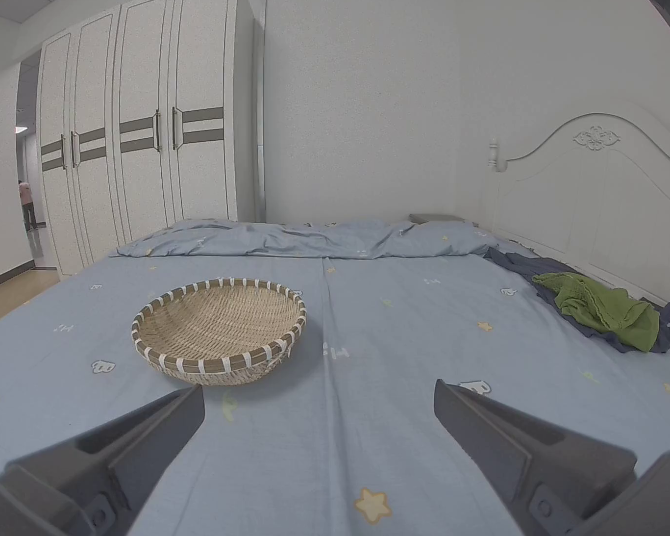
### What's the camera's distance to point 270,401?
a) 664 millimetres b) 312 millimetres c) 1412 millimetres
b

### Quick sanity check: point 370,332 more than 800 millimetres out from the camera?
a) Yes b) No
b

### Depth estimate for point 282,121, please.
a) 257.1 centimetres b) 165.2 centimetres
b

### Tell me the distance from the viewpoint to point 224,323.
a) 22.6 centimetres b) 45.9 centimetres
b

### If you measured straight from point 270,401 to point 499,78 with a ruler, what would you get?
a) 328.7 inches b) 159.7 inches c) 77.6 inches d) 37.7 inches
c

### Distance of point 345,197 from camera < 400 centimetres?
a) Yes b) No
a

